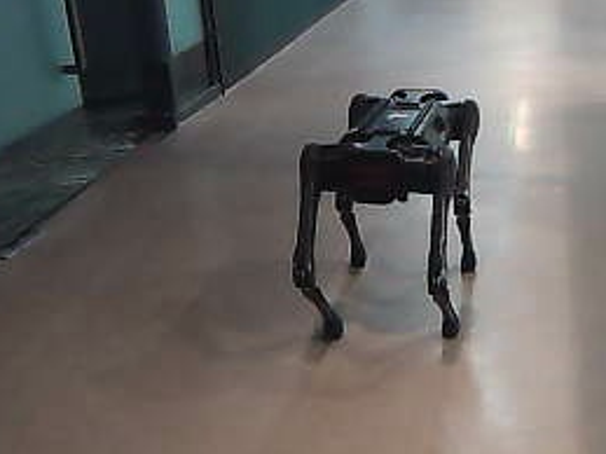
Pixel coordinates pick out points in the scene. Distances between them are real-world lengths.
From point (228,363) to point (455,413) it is 2 ft.
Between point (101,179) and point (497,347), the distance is 6 ft.
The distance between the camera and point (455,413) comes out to 7 ft.
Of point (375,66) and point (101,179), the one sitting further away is point (375,66).
